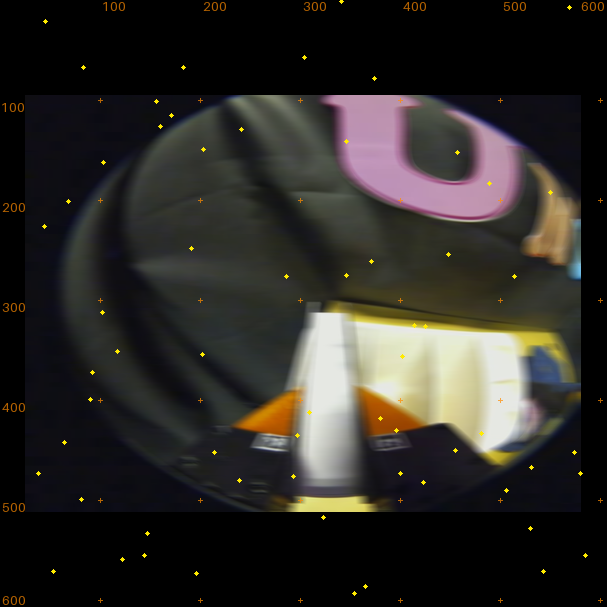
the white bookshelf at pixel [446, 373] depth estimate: 9.0 in
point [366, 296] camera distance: 17.6 in
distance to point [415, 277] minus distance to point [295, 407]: 9.2 in
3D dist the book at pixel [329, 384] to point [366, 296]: 14.3 in
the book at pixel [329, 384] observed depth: 4.8 in
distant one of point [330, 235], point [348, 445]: point [330, 235]
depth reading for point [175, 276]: 12.4 in
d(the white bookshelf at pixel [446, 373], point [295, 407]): 11.3 in
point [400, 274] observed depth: 13.7 in
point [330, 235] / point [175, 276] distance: 12.8 in
